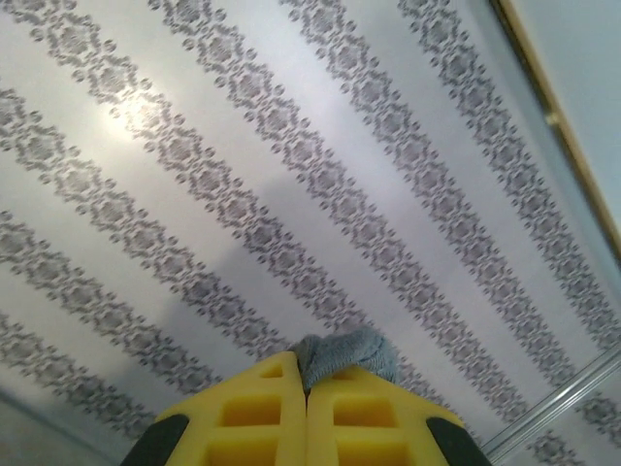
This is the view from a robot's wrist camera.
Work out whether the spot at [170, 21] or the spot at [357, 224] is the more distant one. the spot at [357, 224]
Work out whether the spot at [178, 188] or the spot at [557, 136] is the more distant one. the spot at [557, 136]
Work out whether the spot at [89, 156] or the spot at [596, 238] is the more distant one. the spot at [596, 238]
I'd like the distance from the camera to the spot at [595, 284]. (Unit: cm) 79.5 cm
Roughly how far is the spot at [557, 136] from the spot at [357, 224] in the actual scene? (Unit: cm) 38.7 cm
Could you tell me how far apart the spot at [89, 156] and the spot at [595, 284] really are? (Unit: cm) 97.2 cm
